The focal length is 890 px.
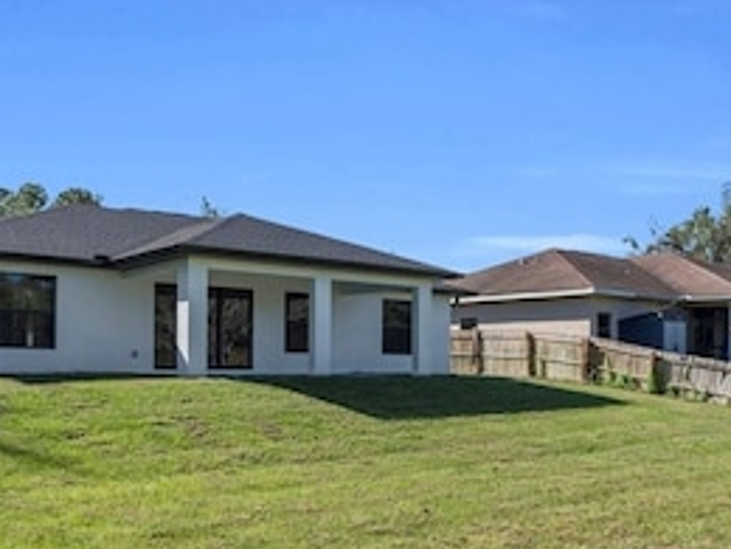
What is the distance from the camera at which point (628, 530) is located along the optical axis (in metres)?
7.17

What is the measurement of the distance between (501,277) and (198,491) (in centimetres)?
2501

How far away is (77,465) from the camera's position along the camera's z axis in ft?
30.7

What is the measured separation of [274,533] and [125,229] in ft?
48.6

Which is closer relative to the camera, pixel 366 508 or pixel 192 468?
pixel 366 508

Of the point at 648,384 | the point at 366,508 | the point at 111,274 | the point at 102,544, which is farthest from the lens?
the point at 648,384

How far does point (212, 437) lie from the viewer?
11.2 m

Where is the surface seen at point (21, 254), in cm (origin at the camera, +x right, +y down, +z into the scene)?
(-666, -37, 1655)

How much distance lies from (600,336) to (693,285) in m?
4.45

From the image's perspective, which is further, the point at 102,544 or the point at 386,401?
the point at 386,401

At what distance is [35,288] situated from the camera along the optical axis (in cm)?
1712

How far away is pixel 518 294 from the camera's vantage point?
98.4ft

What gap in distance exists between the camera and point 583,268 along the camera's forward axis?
30.6m

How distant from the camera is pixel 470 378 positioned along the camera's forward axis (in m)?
20.6

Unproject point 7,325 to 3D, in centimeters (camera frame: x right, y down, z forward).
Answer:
(-702, 99, 1662)

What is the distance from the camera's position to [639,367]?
2292 cm

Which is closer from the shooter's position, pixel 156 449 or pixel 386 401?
pixel 156 449

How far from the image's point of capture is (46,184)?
45.7m

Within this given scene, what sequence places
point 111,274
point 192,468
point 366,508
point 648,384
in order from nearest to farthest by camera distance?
point 366,508, point 192,468, point 111,274, point 648,384

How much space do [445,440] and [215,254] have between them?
21.8 feet

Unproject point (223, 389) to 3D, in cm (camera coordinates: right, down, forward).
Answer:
(-243, 197, 1473)

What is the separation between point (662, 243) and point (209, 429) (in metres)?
45.4

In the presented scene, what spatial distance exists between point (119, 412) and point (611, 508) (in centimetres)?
709
